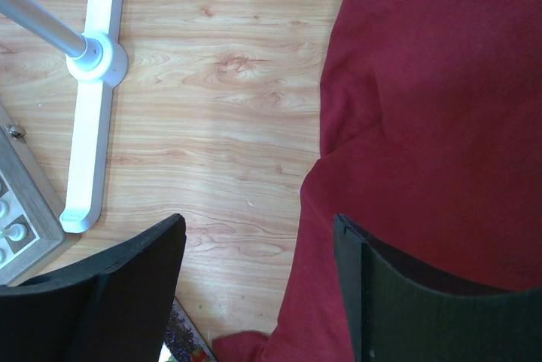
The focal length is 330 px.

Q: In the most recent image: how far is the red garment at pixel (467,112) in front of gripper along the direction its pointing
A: Along the gripper's pointing direction, the red garment at pixel (467,112) lies ahead of the fingertips by 5.7 cm.
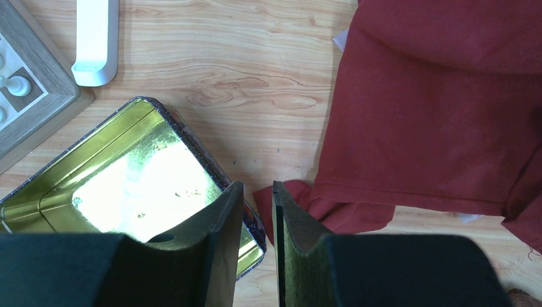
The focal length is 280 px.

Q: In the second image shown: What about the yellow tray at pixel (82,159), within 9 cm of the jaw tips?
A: no
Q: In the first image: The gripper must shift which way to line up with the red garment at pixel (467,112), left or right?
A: Relative to the end effector, the red garment at pixel (467,112) falls on the right.
